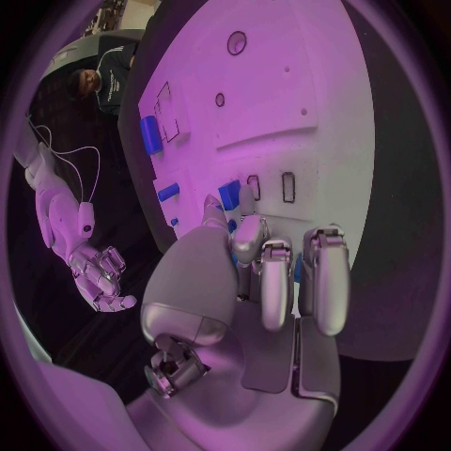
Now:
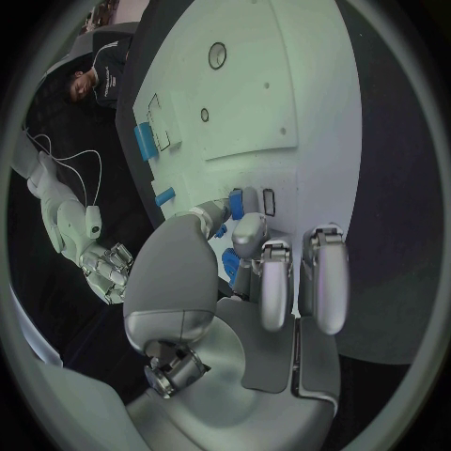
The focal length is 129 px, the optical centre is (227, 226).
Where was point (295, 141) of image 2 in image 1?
[315, 121]
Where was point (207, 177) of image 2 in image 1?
[218, 166]
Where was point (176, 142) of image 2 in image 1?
[185, 132]
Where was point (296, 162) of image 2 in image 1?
[316, 144]
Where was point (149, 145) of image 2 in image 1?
[154, 138]
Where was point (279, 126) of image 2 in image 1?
[300, 107]
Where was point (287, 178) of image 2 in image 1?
[308, 159]
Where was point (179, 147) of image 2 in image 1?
[188, 139]
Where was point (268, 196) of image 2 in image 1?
[287, 181]
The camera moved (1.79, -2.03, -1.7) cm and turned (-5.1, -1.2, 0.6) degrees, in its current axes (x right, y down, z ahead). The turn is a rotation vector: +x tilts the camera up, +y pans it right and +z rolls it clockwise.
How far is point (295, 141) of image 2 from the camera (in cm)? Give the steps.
Same point in image 1: (315, 121)
Lens distortion: too large to triangulate
Estimated depth ~ 8.4 cm
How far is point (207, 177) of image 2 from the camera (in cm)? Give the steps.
Same point in image 1: (218, 166)
Lens distortion: too large to triangulate
Estimated depth ~ 16.6 cm
